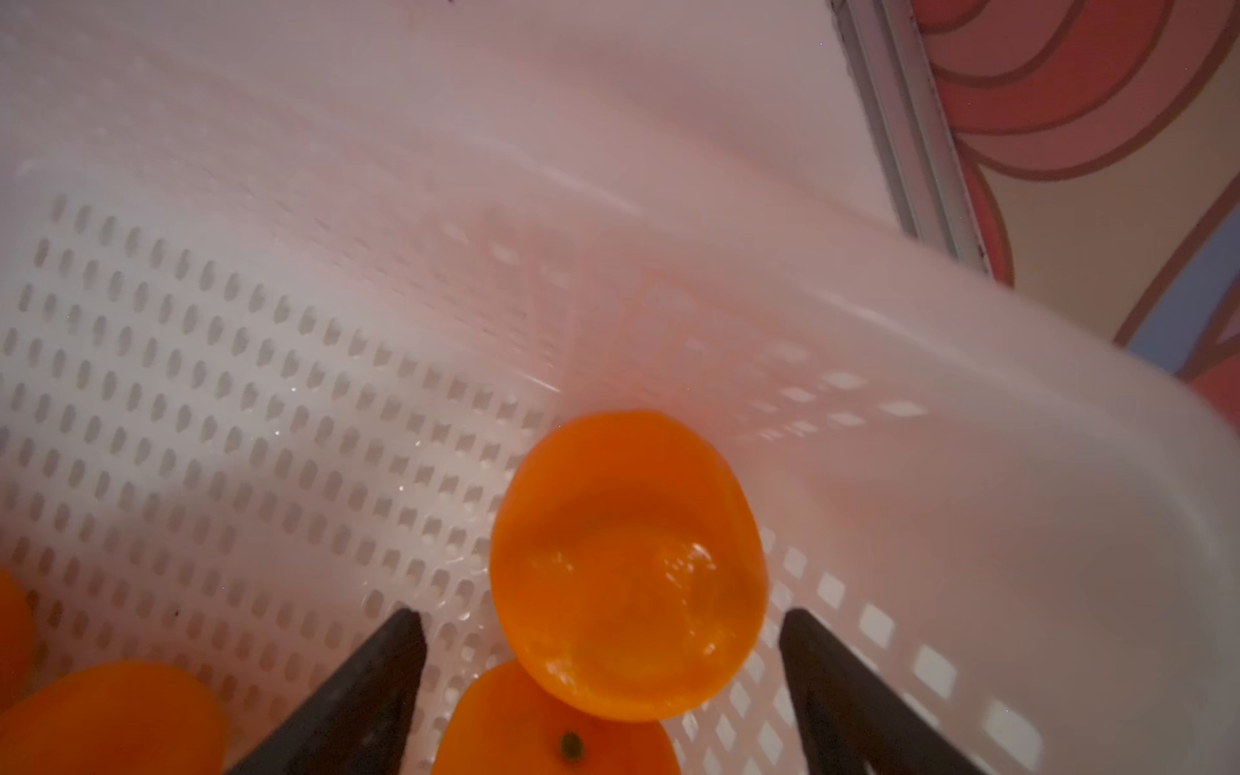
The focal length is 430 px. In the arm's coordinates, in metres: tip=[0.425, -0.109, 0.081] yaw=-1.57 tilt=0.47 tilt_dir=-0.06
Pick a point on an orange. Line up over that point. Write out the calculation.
Orange: pixel (628, 566)
Spot straight below the gripper: (600, 617)
Error right in the image ≈ 0.006 m
Error up in the image ≈ 0.011 m
Image right, in the arm's axes = (cos(yaw), sin(yaw)) = (cos(-1.57), sin(-1.57)) = (0.001, -1.000)
Image up, in the arm's axes = (-sin(yaw), cos(yaw)) = (1.000, 0.001)
Move = error right * image right + error up * image up = 0.006 * (0.001, -1.000) + 0.011 * (1.000, 0.001) = (0.011, -0.006) m
Target = tip + move = (0.425, -0.109) + (0.011, -0.006) = (0.436, -0.115) m
Length of the move = sqrt(0.011^2 + (-0.006)^2) = 0.013 m
Lined up before the move (within 0.02 m)? 0.013 < 0.02, so yes
